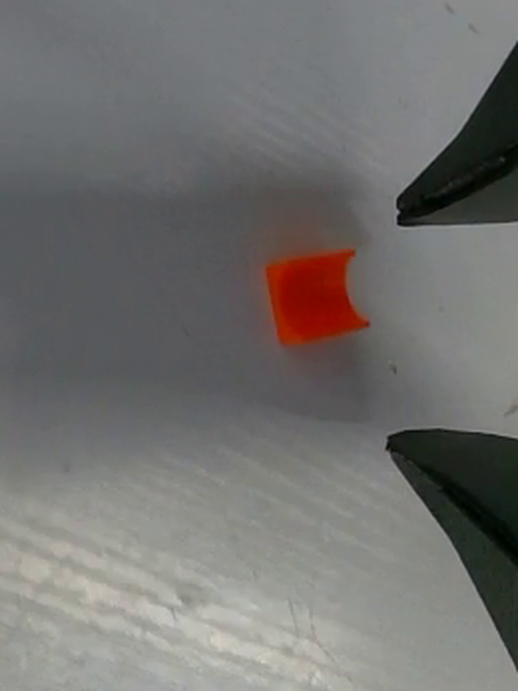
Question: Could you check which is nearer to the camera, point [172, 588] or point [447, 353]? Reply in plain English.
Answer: Point [172, 588] is nearer the lens.

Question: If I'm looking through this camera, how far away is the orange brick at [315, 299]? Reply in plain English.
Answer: The orange brick at [315, 299] sits about 0.154 metres away.

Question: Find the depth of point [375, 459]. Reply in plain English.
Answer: Close to 0.162 metres.

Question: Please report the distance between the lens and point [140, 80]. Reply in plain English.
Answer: Close to 0.142 metres.

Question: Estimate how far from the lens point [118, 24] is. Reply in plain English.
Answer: I'd say 0.141 metres.

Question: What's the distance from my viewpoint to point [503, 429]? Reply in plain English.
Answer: That's 0.176 metres.

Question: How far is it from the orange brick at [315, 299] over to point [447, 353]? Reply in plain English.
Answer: It comes to 0.036 metres.

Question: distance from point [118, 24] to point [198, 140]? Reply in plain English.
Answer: Roughly 0.025 metres in a straight line.

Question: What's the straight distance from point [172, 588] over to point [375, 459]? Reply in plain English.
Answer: Approximately 0.048 metres.

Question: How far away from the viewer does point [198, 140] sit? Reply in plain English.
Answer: Close to 0.147 metres.

